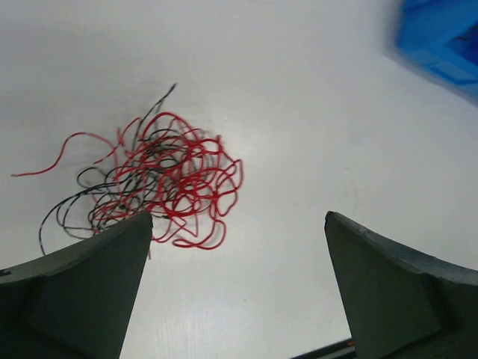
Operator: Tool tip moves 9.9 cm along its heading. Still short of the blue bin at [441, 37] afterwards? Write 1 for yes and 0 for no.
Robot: 1
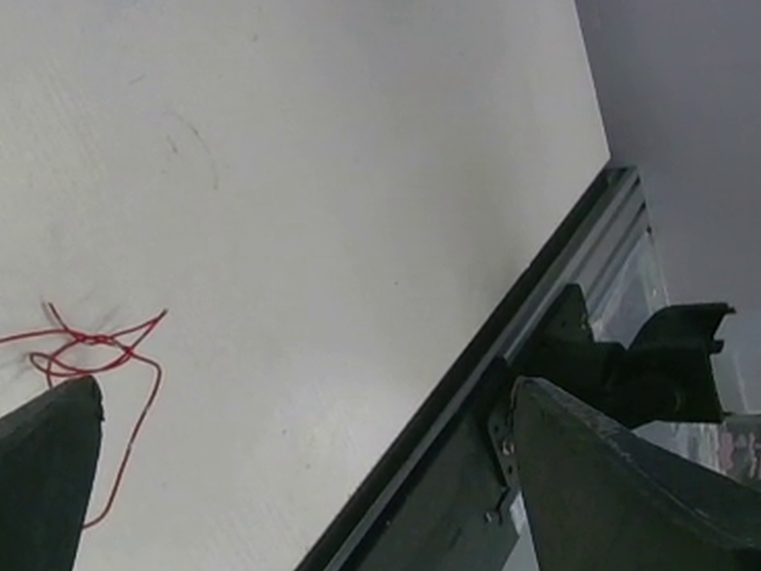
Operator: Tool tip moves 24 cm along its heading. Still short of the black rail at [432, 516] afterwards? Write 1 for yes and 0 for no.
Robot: 0
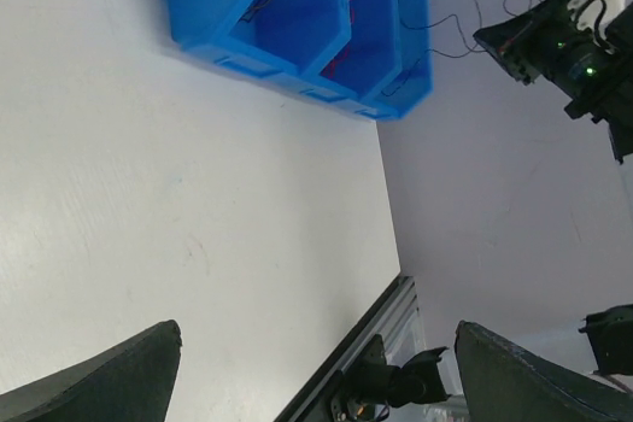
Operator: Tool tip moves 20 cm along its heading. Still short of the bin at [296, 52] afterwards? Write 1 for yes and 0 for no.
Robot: 1
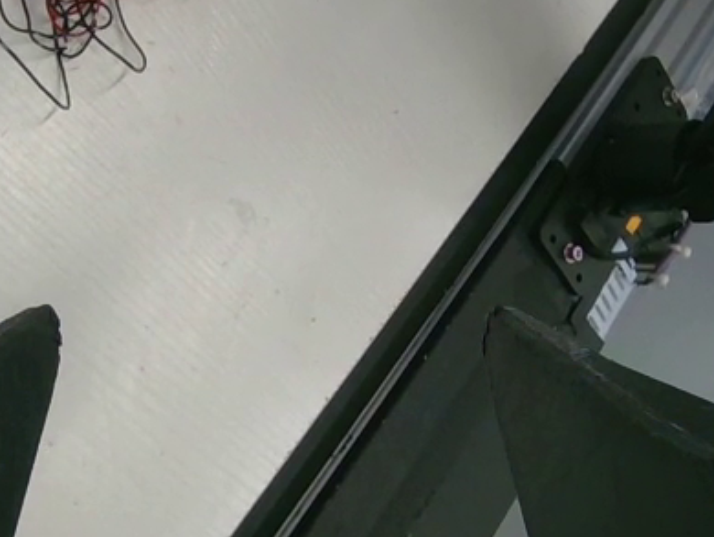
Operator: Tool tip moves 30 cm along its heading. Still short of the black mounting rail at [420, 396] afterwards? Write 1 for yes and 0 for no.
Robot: 0
